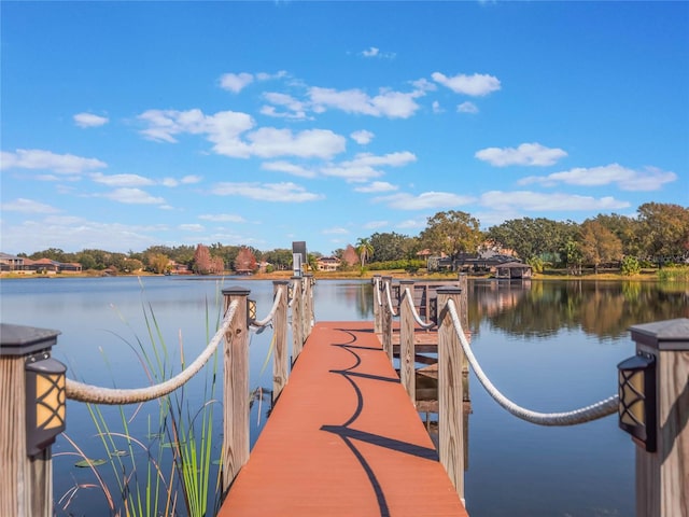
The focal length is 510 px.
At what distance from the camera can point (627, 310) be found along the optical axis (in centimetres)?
2466

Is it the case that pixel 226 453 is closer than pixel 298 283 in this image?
Yes

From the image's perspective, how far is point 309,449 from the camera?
455cm

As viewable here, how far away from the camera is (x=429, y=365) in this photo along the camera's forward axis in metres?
12.4

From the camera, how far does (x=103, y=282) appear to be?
77938 millimetres

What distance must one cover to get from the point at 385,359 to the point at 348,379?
176 centimetres

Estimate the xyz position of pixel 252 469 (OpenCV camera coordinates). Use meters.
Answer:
(-0.73, 1.68, 4.09)

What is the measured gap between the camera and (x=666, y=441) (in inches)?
52.7

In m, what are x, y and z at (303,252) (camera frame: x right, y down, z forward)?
(-1.39, -0.20, 17.17)

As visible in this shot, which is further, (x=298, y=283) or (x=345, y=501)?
(x=298, y=283)

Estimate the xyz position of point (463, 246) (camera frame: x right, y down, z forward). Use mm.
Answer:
(16535, -1721, 71375)

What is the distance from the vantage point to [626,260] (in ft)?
205

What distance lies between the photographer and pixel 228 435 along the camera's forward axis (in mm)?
3762

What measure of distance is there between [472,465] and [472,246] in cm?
6474

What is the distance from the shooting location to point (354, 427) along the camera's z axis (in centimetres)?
523

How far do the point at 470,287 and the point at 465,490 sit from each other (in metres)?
45.9

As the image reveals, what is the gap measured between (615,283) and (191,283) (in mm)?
50549

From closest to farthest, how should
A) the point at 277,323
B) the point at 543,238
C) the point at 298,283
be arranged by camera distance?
the point at 277,323
the point at 298,283
the point at 543,238

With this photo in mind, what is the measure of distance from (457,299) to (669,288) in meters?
44.3

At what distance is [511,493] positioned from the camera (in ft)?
21.0

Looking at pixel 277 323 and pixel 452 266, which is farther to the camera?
pixel 452 266

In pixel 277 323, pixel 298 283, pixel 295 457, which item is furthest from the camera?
pixel 298 283

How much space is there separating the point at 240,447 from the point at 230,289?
1.23m
